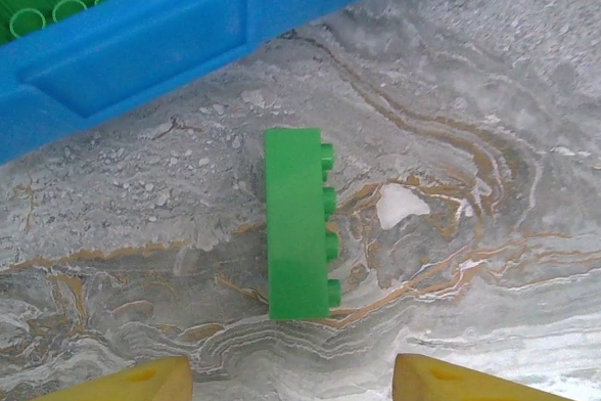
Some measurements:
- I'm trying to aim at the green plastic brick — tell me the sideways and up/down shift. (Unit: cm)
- Right 0.2 centimetres and up 1.6 centimetres
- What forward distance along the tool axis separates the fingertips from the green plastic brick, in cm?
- ~5.0 centimetres
